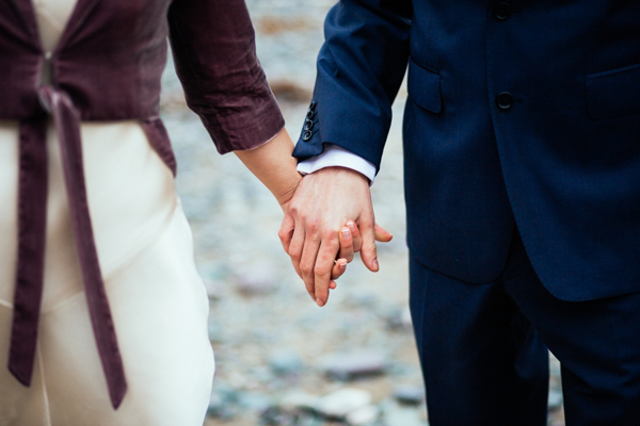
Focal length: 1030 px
The image puts the maroon ribbon sash located at column 37, row 243 at a depth of 1.04 metres.
Comparing the maroon ribbon sash located at column 37, row 243 with the pebble located at column 354, row 364 by longest dimension, the larger is the maroon ribbon sash.
A straight line from the white shirt cuff located at column 337, row 161 to the pebble located at column 354, row 364 would be 0.80 metres long.
The estimated depth of the pebble located at column 354, row 364 from the camera is 2.12 metres.
The range from the camera to the white shirt cuff is 1.42 metres.
